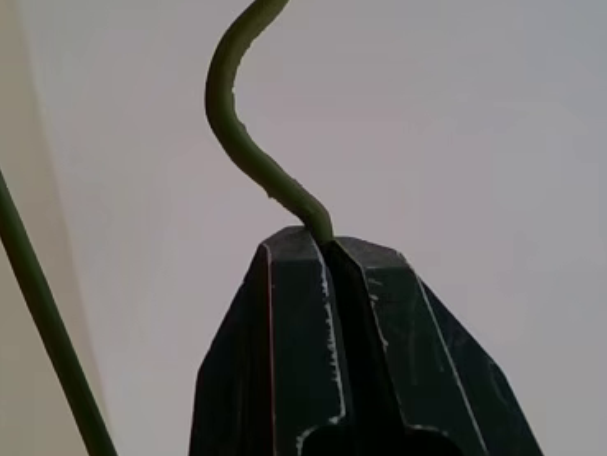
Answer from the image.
### I'm trying to figure out how much farther back point column 486, row 232 is than point column 275, row 168. Any idea (m)? Round it. Tell me briefly.
About 0.48m further away.

### Nearer to camera: point column 333, row 259, or point column 453, row 37? Tell me briefly.
The closer one is point column 333, row 259.

### Can you tell how far point column 594, row 328 is from the camera (m)? Round it. Tell me briefly.
That's 0.57m.

### From the camera, how far is point column 101, row 84 (m)? Round it. Tell me briefly.
The camera is 0.56m from point column 101, row 84.

